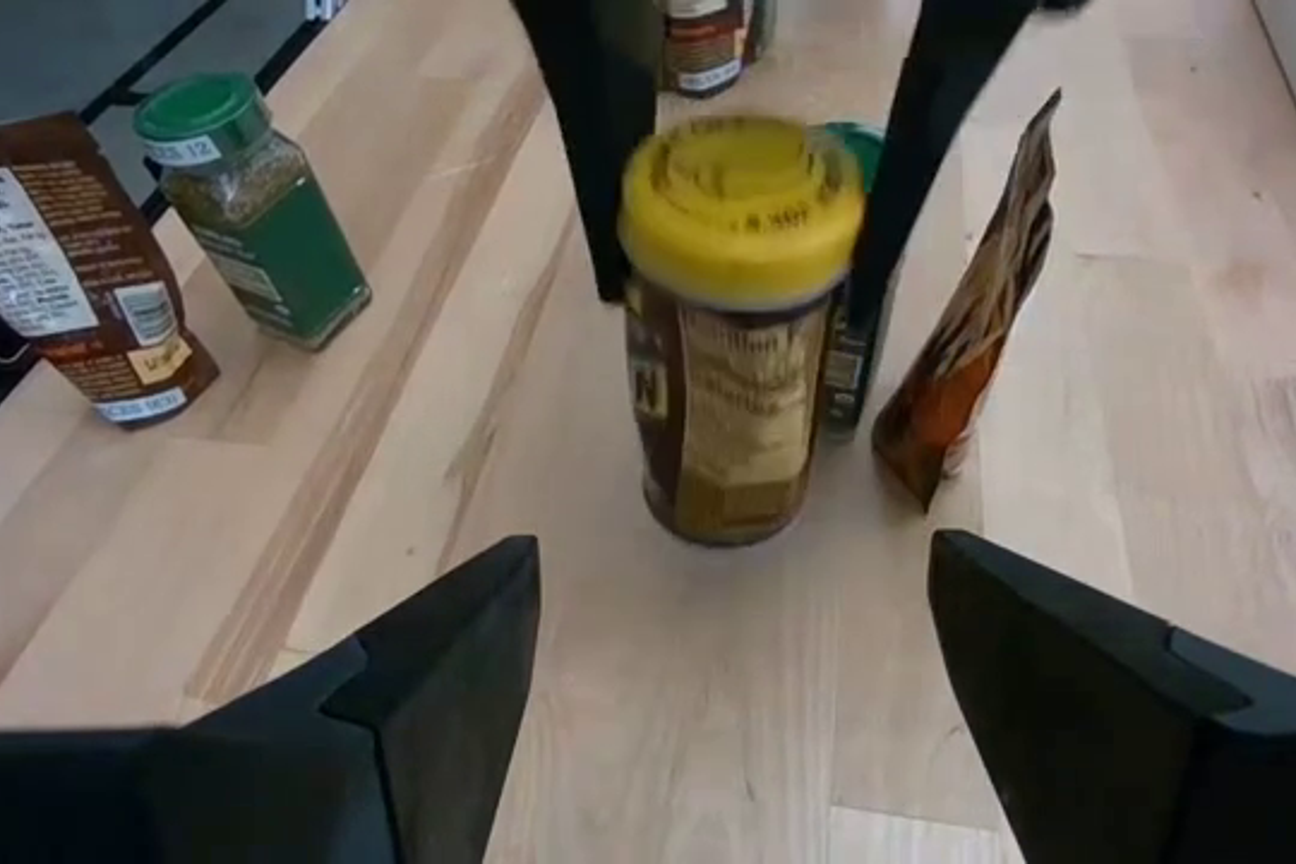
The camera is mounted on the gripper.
Input: Camera distance of the yellow-lidded jar at pixel (x=745, y=200)? [centimetres] Answer in JSON.
Output: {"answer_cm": 14.6}
Input: Before I do anything, I need to know how wide the green-lidded jar at pixel (x=238, y=181) is. [centimetres] Answer in JSON.
Output: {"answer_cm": 5.1}
Input: Estimate the yellow-lidded jar at pixel (x=745, y=200)'s real width, not how big it looks in the image. [centimetres] Answer in JSON.
Output: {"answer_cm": 4.4}
Input: The yellow-lidded jar at pixel (x=745, y=200) length? [centimetres] Answer in JSON.
Output: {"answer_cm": 10.8}
